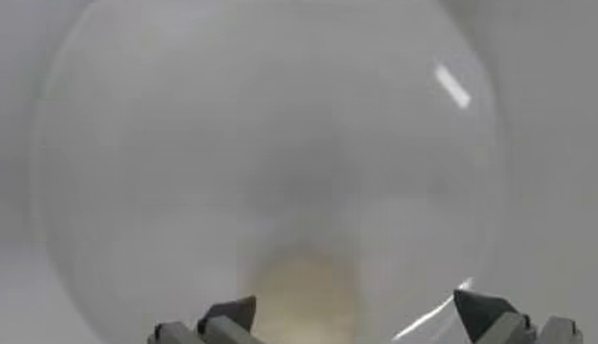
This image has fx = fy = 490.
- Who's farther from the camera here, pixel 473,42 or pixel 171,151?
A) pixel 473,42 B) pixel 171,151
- A)
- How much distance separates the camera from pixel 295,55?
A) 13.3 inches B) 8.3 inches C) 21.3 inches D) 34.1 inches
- A)
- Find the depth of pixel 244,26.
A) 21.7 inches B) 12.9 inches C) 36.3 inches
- B)
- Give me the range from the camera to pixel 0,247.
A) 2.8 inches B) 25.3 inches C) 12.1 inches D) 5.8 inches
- C)
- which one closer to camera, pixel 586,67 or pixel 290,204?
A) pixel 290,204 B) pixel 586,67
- A)
